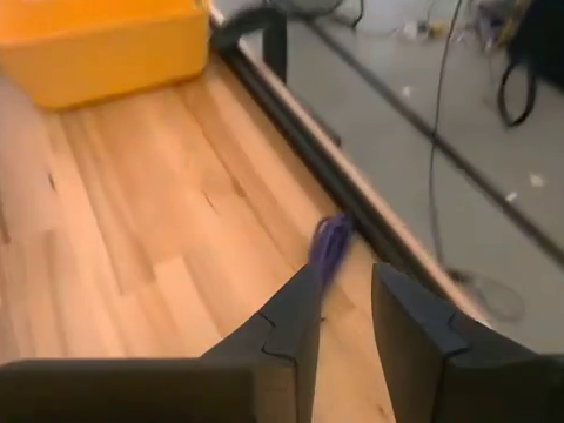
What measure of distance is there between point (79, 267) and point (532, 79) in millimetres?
1947

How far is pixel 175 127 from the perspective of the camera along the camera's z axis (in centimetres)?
37.9

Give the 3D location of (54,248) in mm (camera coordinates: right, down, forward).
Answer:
(-170, 28, 297)

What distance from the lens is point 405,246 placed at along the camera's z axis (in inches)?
11.43

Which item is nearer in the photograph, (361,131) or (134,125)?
(134,125)

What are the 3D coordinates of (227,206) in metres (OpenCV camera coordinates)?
(-0.045, -0.004, 0.325)

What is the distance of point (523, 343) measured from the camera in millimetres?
1111

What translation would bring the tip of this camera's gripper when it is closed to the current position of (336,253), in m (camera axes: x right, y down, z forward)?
(0.023, 0.013, 0.181)

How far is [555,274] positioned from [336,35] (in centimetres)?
159.0

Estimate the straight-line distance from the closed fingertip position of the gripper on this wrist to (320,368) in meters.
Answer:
0.16

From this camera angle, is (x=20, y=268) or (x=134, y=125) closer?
(x=20, y=268)

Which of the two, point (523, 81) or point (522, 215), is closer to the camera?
point (522, 215)

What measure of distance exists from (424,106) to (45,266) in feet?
5.85

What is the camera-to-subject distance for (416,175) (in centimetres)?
149.7

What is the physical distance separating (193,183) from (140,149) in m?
0.07

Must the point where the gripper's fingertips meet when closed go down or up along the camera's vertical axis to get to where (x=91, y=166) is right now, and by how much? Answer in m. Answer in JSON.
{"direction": "up", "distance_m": 0.059}

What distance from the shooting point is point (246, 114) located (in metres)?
0.40

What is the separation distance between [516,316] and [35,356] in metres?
1.31

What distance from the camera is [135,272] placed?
0.29 m

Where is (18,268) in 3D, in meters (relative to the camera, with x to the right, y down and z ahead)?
(-0.189, 0.041, 0.287)

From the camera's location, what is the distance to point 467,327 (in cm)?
6.5

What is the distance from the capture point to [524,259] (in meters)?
1.28

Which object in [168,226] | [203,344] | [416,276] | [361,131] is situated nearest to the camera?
[203,344]

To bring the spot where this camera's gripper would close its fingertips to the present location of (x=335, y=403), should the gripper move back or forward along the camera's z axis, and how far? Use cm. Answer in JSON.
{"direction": "forward", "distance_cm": 12.8}

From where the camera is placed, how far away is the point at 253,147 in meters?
0.37

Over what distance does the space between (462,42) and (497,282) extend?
5.032 feet

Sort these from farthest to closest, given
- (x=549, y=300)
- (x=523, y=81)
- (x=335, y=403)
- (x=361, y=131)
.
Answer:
(x=523, y=81) > (x=361, y=131) > (x=549, y=300) > (x=335, y=403)
